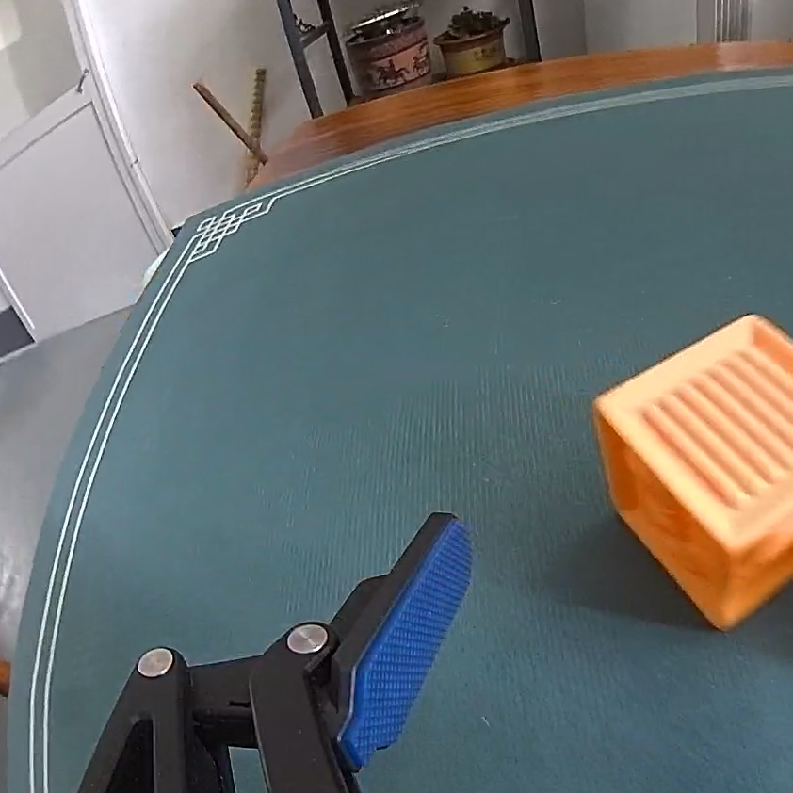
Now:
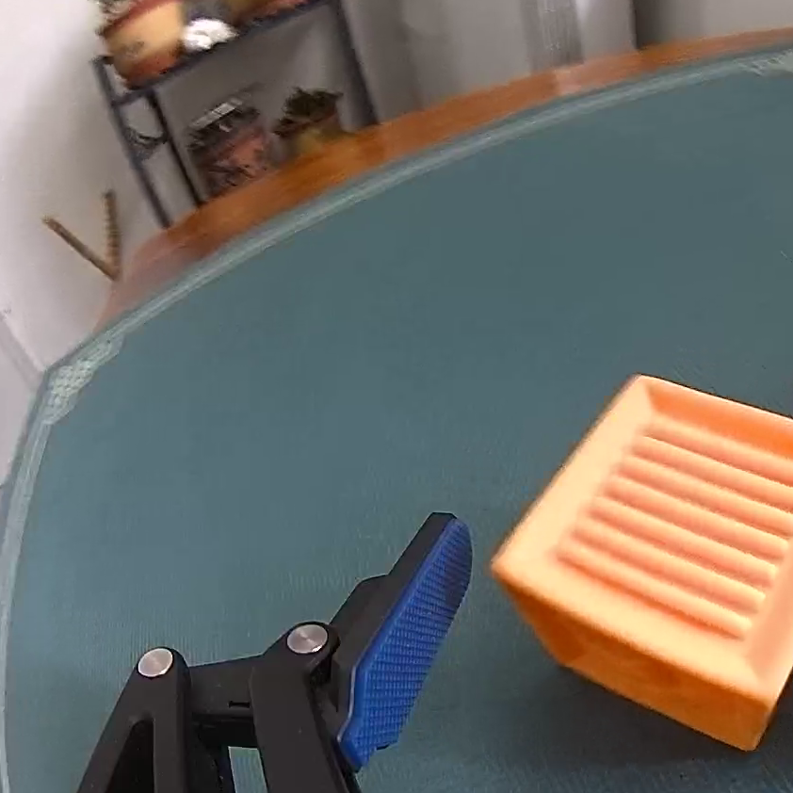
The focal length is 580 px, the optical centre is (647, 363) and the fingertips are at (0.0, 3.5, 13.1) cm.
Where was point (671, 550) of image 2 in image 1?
[723, 441]
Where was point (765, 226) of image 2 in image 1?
out of view
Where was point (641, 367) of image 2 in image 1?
[743, 315]
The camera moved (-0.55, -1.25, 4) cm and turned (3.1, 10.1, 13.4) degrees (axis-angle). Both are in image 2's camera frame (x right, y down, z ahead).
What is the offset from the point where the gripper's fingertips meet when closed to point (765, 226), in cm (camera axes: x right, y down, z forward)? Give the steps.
In image 1: out of view, so can't triangulate
Depth ~ 25.6 cm
Right of the camera ~ 5.4 cm
Down from the camera ~ -6.3 cm
From the fingertips = (right, down, depth) - fingertips = (5.4, -6.3, 25.6) - (0.0, 3.5, 13.1) = (5.4, -9.8, 12.5) cm
Is that point where the fingertips would close? no
